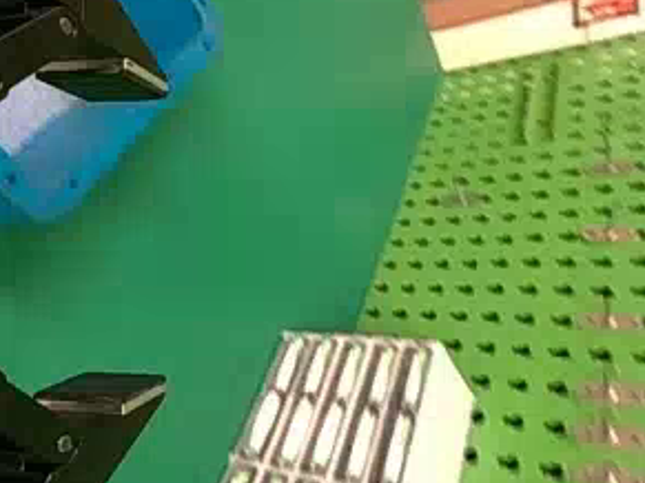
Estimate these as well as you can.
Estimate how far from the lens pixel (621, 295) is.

60.4cm

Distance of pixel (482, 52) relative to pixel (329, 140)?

89.6cm

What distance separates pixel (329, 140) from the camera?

74.6cm

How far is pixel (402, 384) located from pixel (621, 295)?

34.1cm

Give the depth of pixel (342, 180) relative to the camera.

77.6cm

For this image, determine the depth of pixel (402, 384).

51.1cm

